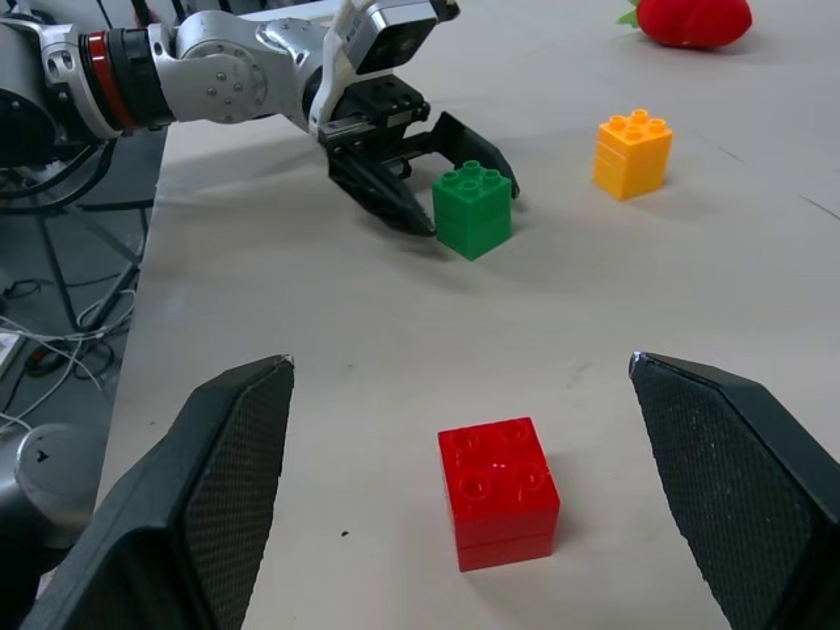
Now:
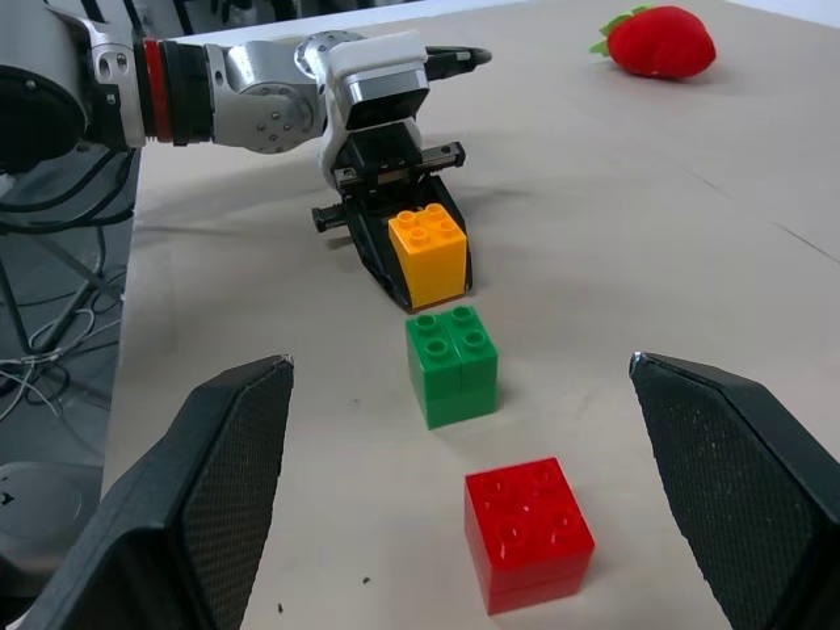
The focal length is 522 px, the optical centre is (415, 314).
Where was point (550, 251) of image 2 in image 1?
[557, 223]
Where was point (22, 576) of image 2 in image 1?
[56, 528]
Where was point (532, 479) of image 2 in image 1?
[502, 437]
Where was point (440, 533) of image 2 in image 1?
[420, 492]
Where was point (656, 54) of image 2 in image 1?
[688, 23]
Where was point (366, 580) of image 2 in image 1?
[345, 533]
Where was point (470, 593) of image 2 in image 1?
[444, 550]
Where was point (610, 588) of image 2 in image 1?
[585, 551]
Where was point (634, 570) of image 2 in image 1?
[611, 534]
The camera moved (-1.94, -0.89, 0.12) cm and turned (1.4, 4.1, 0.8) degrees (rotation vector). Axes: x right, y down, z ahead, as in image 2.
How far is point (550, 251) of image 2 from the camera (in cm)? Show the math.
In image 1: (557, 223)
Lens distortion: small
Corrected for the turn = (557, 223) rotated by (-1.4, -4.1, -0.8) degrees = (516, 236)
Parallax in x = 516 − 550 = -34 px
Pixels from centre = 516 − 415 = 101 px
Depth = (focal length × move right − pixels from centre × move ahead) / parallax = (522 × (-1.94) − 101 × 0.12) / (-34) = (-1012.68 − 12.12) / (-34) = -1024.8 / (-34) = 30.1 cm
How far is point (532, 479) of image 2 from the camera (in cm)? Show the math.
In image 1: (502, 437)
Lens distortion: small
Corrected for the turn = (502, 437) rotated by (-1.4, -4.1, -0.8) degrees = (466, 448)
Parallax in x = 466 − 532 = -66 px
Pixels from centre = 466 − 415 = 51 px
Depth = (focal length × move right − pixels from centre × move ahead) / parallax = (522 × (-1.94) − 51 × 0.12) / (-66) = (-1012.68 − 6.12) / (-66) = -1018.8 / (-66) = 15.4 cm
